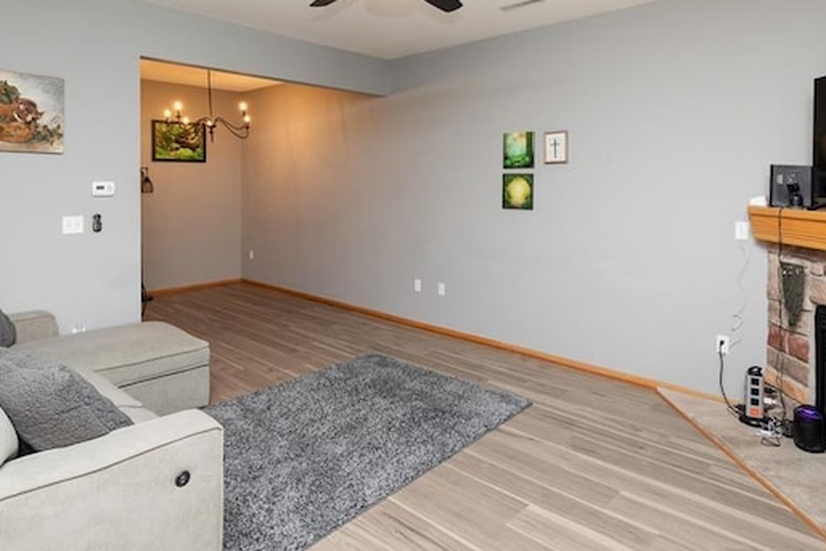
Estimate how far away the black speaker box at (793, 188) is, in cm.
305.1
